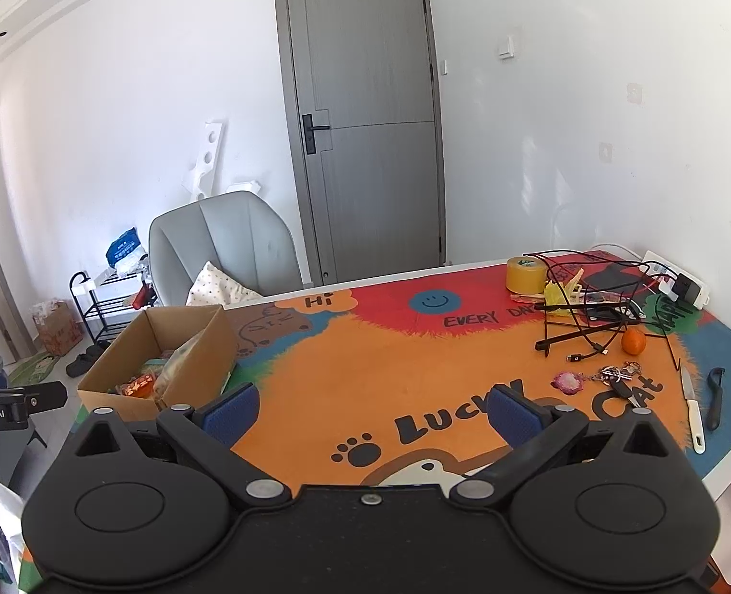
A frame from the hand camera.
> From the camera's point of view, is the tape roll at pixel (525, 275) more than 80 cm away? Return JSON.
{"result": false}
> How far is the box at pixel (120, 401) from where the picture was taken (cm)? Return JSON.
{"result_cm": 32.2}
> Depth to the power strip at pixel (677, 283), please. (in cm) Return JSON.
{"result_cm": 49.0}
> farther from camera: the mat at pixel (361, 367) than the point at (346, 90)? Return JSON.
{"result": false}
